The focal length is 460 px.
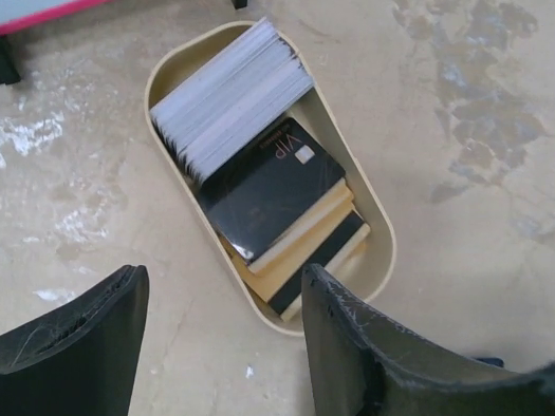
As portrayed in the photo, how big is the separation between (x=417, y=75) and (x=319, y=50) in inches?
3.06

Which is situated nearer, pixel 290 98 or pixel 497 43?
pixel 290 98

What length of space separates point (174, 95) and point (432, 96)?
0.204 m

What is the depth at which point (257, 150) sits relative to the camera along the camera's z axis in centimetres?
29.5

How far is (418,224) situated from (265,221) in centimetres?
12.5

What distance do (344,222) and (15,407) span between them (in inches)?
10.25

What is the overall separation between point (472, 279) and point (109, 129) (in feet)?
0.941

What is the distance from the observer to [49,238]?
27.5 centimetres

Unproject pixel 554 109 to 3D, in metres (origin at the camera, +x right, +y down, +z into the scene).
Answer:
(0.222, -0.080, 0.376)

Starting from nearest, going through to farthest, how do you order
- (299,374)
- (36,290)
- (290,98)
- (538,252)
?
(290,98) < (36,290) < (299,374) < (538,252)

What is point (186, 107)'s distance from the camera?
0.238 m

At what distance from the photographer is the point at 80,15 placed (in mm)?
276

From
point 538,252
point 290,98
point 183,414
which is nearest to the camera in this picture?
point 290,98

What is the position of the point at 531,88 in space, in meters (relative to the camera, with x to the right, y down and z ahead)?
(0.201, -0.095, 0.370)

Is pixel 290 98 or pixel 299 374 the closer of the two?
pixel 290 98

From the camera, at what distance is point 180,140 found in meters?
0.238

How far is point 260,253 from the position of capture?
0.945 ft

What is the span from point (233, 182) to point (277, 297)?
7.9 cm

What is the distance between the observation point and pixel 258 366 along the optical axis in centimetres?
31.4

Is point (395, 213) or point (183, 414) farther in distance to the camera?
point (395, 213)

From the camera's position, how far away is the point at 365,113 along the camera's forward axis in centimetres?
33.1

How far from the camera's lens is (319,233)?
30.2 centimetres

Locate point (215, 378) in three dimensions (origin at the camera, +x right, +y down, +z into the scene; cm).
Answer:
(-4.2, 11.5, 30.6)
